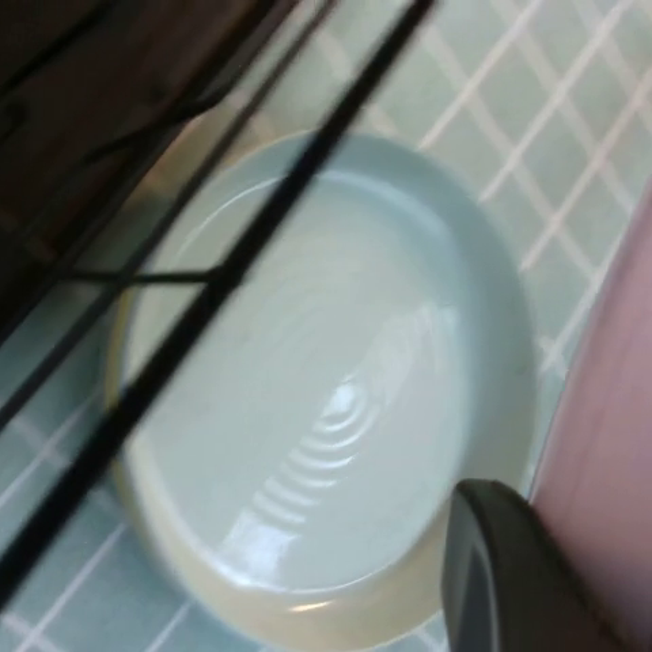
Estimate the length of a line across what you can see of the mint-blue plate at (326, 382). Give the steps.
True size ~ 18.0 cm
Edges: (218, 616), (493, 228)
Size in pixels = sqrt((493 - 218)**2 + (616 - 228)**2) = 476 px
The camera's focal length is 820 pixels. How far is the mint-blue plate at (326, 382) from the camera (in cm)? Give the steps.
Distance = focal length * true size / size in pixels = 820 * 18.0 / 476 = 31.0 cm
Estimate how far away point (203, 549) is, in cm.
28.0
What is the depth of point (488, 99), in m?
0.377
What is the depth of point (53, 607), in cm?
27.2
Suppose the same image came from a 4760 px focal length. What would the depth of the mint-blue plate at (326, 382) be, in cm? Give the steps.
Distance = focal length * true size / size in pixels = 4760 * 18.0 / 476 = 180.0 cm
